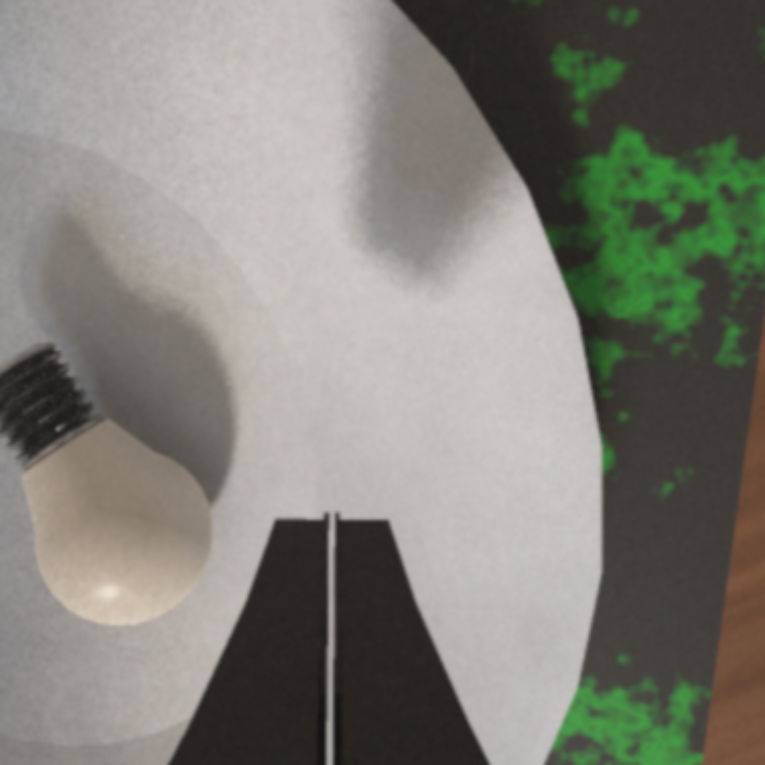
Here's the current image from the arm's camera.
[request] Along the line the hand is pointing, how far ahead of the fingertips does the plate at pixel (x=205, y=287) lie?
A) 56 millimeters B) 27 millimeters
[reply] A
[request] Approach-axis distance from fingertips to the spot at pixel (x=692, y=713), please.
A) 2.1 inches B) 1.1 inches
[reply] B
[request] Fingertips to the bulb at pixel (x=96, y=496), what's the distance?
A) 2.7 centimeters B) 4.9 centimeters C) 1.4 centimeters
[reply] B
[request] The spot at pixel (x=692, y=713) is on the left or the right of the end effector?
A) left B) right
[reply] B
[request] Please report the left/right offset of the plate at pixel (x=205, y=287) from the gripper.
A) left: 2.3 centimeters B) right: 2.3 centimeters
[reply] A
